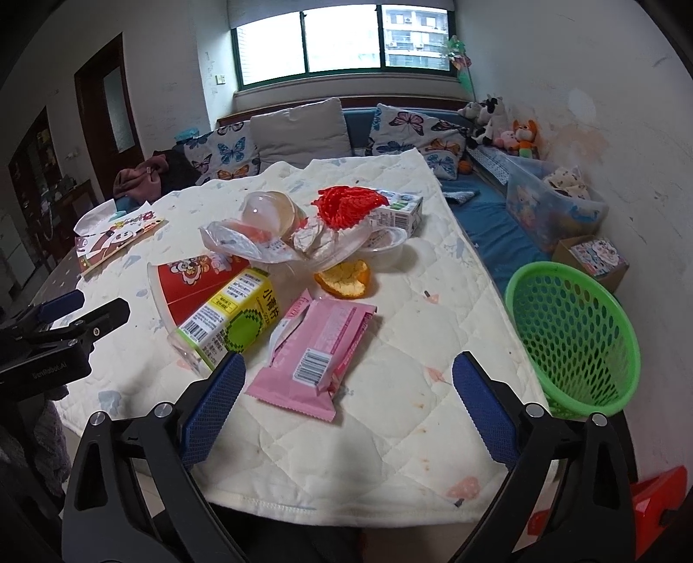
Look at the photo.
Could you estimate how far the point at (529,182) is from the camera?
Roughly 81.1 cm.
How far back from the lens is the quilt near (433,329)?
Roughly 25.3 cm.
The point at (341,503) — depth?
Roughly 13.7 cm.
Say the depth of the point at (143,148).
Roughly 162.3 cm.
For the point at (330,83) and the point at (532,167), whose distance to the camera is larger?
The point at (330,83).
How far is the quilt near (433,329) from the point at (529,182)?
Roughly 93.3 cm.
